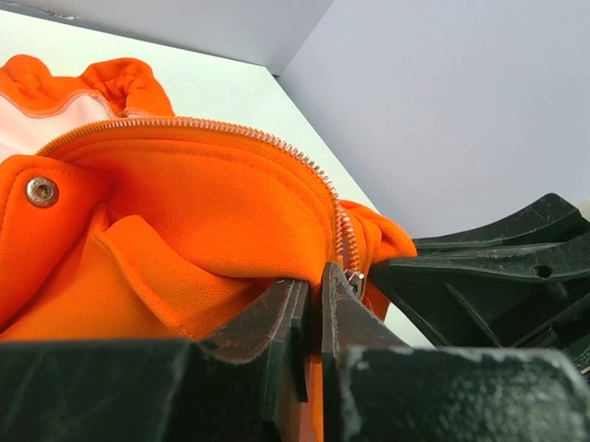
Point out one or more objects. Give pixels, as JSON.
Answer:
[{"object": "zipper teeth", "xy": [211, 125]}]

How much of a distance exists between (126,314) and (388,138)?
0.760 m

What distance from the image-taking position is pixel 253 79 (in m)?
0.836

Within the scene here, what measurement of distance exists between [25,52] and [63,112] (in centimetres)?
11.1

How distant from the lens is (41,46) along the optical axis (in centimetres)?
52.7

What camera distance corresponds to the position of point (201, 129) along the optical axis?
0.421ft

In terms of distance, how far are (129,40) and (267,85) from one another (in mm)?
292

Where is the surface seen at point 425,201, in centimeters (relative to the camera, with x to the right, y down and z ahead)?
(26.5, -4.0, 79.1)

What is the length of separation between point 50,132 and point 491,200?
26.90 inches

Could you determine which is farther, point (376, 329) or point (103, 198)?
point (103, 198)

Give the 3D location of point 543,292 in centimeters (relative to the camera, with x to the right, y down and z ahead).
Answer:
(12.3, 3.5, 18.6)

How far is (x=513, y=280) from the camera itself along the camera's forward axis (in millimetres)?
177

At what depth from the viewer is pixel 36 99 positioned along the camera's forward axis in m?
0.455

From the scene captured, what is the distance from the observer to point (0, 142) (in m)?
0.394

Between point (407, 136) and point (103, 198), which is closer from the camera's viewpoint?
point (103, 198)

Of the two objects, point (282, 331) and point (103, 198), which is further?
point (103, 198)

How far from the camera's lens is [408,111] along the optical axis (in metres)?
0.789

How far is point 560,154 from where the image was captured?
639 millimetres
